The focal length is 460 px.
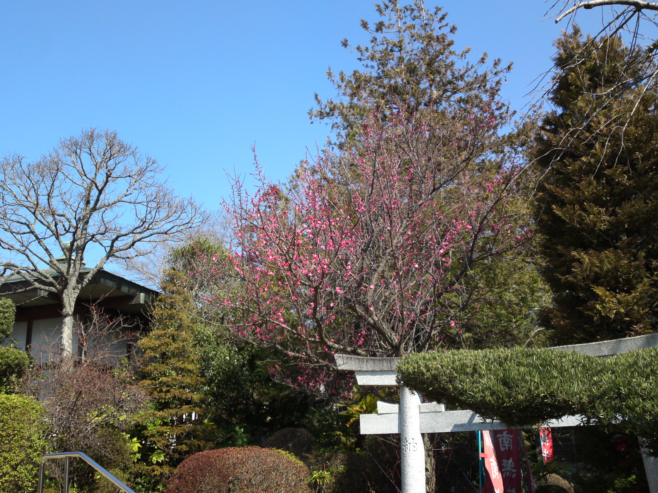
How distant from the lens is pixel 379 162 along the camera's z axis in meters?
6.52

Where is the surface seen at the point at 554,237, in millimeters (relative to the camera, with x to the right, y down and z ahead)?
(3108, -121, 6418)

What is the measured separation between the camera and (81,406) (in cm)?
736

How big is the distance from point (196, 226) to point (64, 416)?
10.2 metres

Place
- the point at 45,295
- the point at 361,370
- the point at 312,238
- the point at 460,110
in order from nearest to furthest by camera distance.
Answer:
the point at 361,370 → the point at 312,238 → the point at 460,110 → the point at 45,295

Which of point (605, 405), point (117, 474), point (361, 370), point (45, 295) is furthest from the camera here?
point (45, 295)

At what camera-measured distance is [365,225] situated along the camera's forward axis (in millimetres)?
6488

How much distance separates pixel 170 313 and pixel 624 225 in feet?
26.3

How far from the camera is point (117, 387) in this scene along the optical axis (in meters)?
7.95

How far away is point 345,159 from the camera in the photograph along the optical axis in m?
8.14

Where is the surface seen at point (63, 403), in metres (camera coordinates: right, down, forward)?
(-4.15, 2.46, 7.27)

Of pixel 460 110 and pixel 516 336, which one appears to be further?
pixel 460 110

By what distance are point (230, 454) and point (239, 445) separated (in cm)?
447

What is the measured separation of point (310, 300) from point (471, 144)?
3.98 m

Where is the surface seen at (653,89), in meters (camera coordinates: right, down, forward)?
(3.19, -1.54, 4.57)

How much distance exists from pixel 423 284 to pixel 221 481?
3.77m

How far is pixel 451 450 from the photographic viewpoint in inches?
296

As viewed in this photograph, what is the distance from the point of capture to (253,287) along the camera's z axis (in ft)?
20.5

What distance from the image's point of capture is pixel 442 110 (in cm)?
1212

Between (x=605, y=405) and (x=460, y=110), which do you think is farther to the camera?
(x=460, y=110)

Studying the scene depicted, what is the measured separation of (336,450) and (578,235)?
6159 millimetres

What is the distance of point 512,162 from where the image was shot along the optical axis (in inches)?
311
